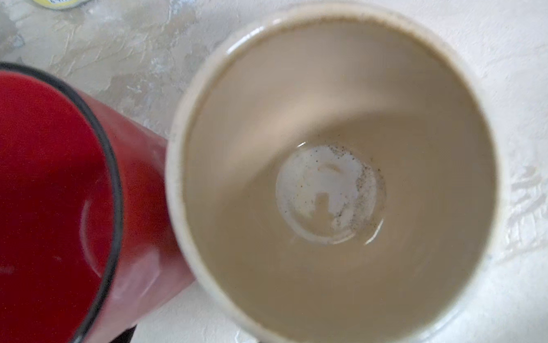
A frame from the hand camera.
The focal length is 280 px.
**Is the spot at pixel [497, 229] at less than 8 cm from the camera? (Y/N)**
Y.

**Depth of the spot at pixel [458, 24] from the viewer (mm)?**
153 mm.

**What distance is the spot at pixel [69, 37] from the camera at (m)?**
0.195 m.

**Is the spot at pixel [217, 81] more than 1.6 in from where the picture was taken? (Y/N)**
Y.

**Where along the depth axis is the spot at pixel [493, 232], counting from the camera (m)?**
0.058 m.

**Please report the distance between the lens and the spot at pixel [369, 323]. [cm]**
6.9 cm.

